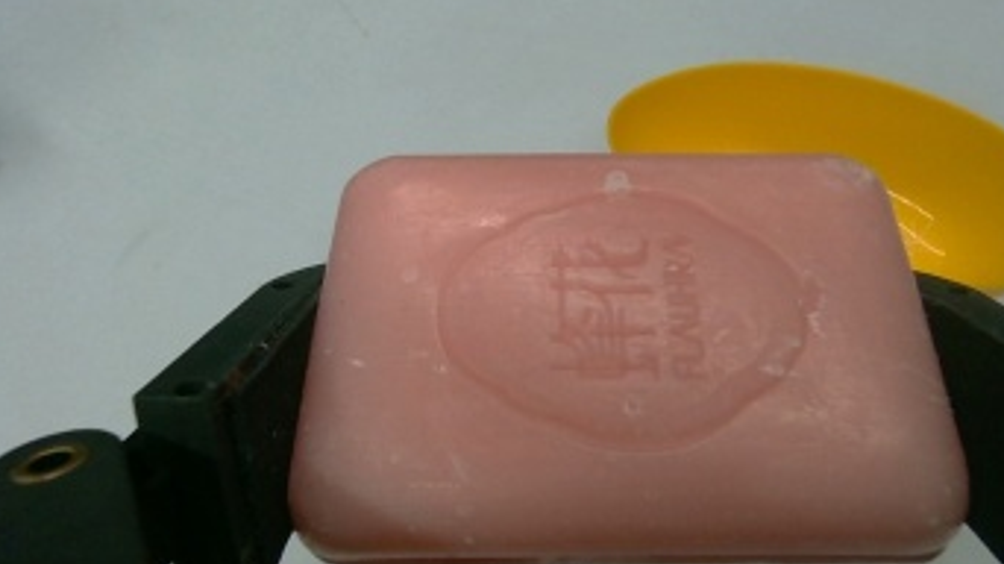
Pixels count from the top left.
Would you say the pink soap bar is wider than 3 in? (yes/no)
No.
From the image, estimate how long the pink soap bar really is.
2.8 in.
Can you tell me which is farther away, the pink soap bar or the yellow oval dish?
The yellow oval dish.
